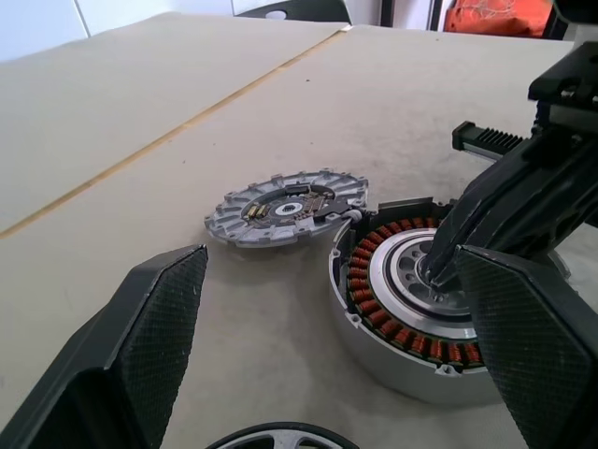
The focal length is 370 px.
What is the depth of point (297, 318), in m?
0.17
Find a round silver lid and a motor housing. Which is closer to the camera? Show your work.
Round silver lid: at (285, 201), depth: about 21.8 cm
Motor housing: at (411, 323), depth: about 13.4 cm
Depths: 13.4 < 21.8
Answer: motor housing
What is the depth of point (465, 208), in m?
0.13
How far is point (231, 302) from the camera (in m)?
0.17
